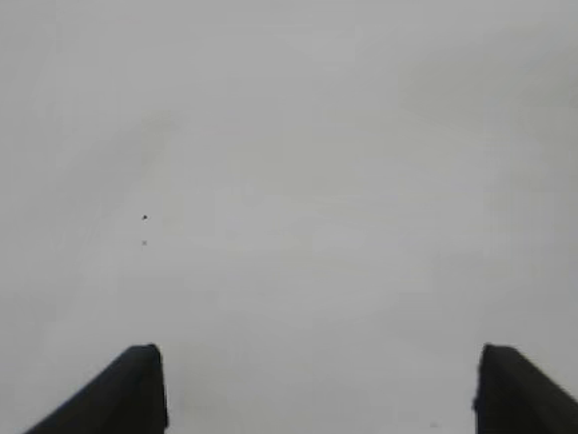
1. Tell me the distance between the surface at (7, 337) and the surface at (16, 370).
2.2 centimetres
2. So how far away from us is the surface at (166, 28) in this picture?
53.7 centimetres
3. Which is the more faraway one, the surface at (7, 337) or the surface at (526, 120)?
the surface at (526, 120)
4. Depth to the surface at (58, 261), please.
41.4 centimetres
